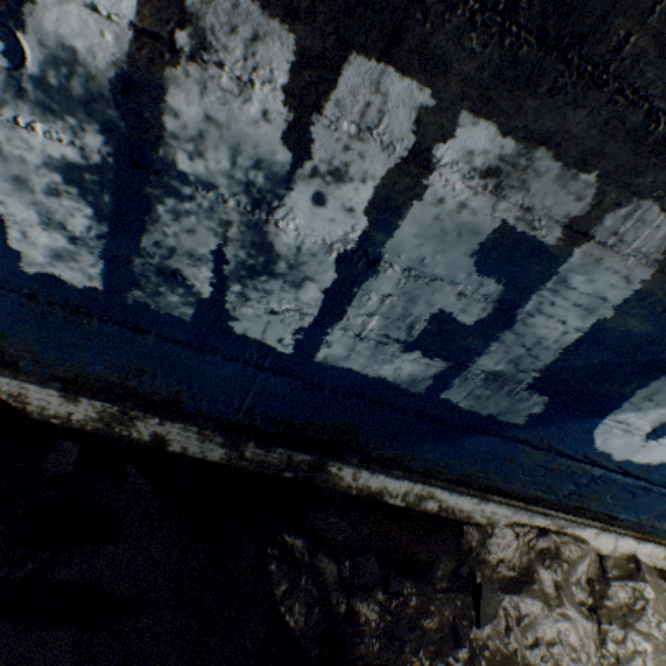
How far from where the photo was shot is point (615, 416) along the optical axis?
6.31ft

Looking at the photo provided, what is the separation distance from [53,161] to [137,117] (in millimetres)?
278

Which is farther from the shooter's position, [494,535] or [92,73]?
[494,535]

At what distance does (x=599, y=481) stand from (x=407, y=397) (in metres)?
1.09

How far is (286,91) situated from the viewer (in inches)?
45.7

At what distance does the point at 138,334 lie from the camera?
1866mm

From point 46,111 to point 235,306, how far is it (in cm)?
70

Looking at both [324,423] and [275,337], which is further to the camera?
[324,423]

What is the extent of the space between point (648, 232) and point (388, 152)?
729mm

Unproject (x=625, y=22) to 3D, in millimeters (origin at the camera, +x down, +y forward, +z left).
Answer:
(-616, 944, -579)

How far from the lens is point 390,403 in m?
2.02

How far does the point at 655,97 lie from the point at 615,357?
908mm

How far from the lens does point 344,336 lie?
5.75 ft

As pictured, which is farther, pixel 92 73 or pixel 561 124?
pixel 92 73

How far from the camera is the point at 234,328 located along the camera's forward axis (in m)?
1.79

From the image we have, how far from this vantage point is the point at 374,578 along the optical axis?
215 centimetres

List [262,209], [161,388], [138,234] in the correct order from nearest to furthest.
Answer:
[262,209]
[138,234]
[161,388]

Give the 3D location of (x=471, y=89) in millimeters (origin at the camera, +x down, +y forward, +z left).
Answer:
(-532, 1093, -303)

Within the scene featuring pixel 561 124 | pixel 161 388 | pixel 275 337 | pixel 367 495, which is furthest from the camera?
pixel 367 495

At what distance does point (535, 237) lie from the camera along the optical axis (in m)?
1.36

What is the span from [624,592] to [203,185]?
2739 millimetres

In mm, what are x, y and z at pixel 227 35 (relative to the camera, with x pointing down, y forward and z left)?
(-614, 1092, 211)

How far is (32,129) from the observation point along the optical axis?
52.2 inches
